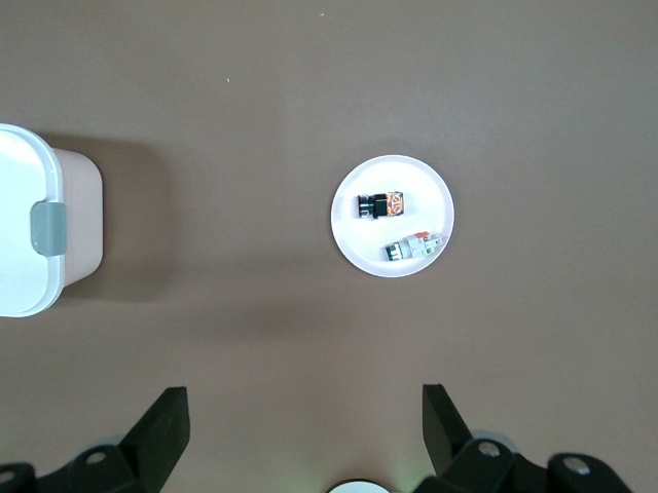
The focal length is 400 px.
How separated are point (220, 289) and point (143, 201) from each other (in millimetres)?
183

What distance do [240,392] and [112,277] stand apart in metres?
0.283

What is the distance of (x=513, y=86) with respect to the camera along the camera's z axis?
0.581 metres

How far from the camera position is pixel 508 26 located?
1.864 ft

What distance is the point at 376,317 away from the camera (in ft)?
2.104

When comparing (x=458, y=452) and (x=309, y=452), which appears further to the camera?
(x=309, y=452)

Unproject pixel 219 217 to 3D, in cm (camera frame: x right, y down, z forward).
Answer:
(-17.5, -4.9, 62.4)

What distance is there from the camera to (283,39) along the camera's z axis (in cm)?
58.1

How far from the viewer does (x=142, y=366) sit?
0.667 m

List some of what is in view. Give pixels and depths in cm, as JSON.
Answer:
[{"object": "orange switch", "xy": [380, 205], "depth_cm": 59.6}, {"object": "pink plate", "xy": [359, 247], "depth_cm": 62.1}, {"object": "white box", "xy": [31, 236], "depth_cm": 47.2}]

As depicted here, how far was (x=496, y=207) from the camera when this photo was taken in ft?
1.997

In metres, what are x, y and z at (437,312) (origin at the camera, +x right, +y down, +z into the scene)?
(0.170, 0.104, 0.637)

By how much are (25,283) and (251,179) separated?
32.2 centimetres

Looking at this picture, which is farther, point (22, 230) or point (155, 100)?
point (155, 100)

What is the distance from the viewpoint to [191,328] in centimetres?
65.4

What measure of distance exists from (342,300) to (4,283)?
1.478 ft

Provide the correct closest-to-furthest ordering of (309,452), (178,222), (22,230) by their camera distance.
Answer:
1. (22,230)
2. (178,222)
3. (309,452)

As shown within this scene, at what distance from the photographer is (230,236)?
62.9 cm
